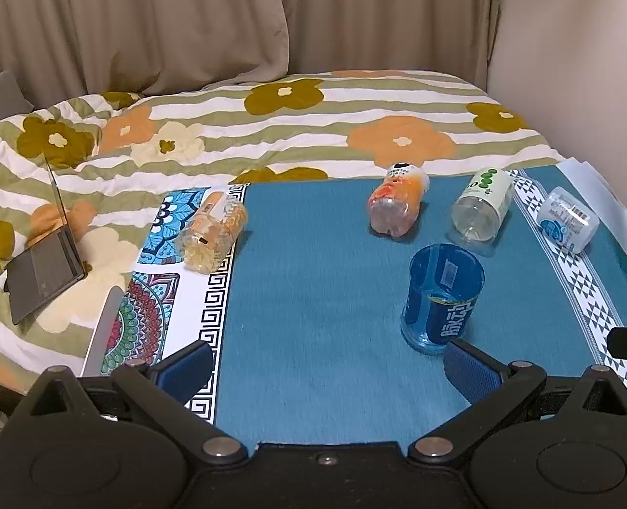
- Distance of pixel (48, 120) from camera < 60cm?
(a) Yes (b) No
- (b) No
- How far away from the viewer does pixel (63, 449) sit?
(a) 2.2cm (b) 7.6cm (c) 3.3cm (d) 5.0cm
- (d) 5.0cm
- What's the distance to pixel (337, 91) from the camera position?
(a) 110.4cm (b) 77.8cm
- (a) 110.4cm
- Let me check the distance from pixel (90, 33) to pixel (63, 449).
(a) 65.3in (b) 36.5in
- (a) 65.3in
